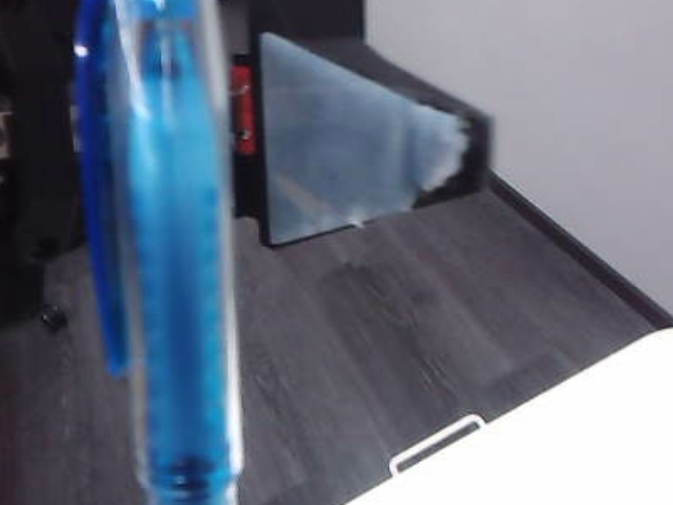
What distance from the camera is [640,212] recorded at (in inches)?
54.17

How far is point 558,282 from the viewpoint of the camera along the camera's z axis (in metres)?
1.674

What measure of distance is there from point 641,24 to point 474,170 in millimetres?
1117

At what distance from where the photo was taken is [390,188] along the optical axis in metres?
0.136

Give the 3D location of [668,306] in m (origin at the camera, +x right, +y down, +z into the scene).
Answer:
(0.595, 0.098, 1.439)

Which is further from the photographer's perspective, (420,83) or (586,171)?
(586,171)

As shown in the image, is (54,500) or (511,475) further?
(54,500)

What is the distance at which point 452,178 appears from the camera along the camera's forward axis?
12.6 centimetres

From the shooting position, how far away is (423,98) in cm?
12.5

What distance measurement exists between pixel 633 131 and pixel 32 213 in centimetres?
124.4

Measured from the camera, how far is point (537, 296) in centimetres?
166.5

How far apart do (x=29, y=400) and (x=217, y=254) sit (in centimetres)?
194.6

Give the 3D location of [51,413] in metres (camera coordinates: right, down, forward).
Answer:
(-0.690, 0.390, 1.787)

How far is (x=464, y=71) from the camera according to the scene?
174.6 centimetres

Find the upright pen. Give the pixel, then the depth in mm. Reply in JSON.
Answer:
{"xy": [172, 270], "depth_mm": 88}

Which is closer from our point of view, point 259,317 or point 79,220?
point 79,220

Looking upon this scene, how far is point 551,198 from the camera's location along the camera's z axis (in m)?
1.675

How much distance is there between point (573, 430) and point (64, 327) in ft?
5.590
